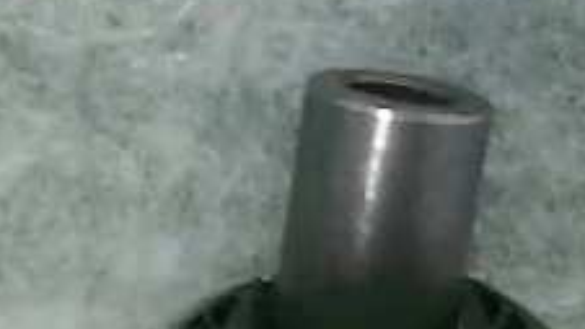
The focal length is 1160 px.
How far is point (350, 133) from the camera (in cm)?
11.4
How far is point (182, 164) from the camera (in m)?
0.136
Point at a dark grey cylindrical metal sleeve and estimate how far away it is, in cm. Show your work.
Position in the image: (392, 143)
Edge pixels: (282, 248), (464, 277)
Apparent size = sqrt((464 - 282)^2 + (277 - 248)^2) = 184 px
Actual size: about 1.9 cm
Depth = focal length * actual size / apparent size = 1160 * 1.9 / 184 = 12.0 cm
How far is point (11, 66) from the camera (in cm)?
13.3
